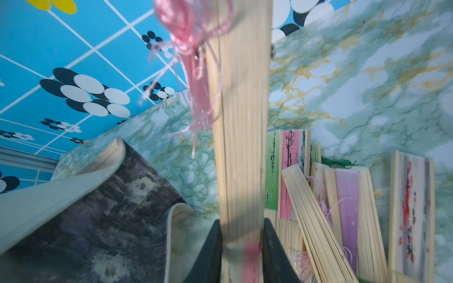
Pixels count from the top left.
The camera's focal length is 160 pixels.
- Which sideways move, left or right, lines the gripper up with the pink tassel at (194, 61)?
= left
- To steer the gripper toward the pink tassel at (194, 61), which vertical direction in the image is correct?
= up
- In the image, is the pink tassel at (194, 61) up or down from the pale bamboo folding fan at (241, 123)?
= up
